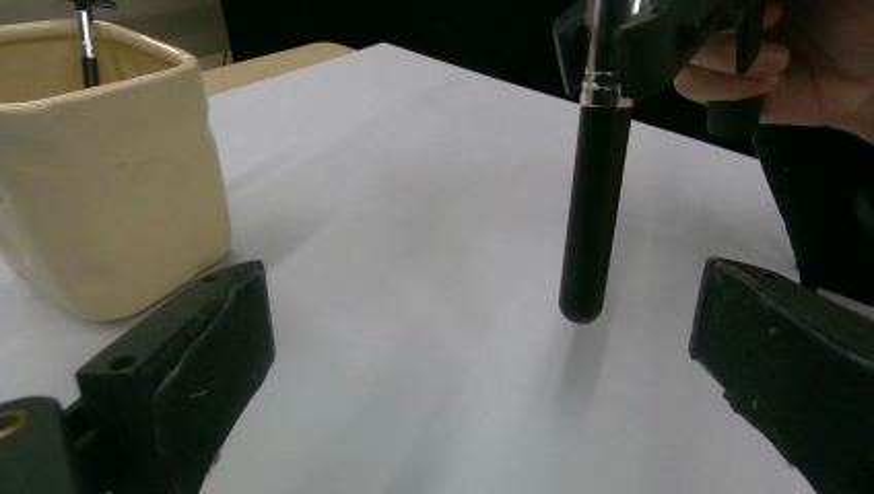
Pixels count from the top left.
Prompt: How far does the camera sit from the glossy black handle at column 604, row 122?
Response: The camera is 5.5 inches from the glossy black handle at column 604, row 122.

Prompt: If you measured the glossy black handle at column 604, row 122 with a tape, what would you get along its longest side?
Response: Probably 2.9 inches.

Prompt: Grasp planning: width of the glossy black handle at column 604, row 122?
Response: Looks like 0.6 inches.

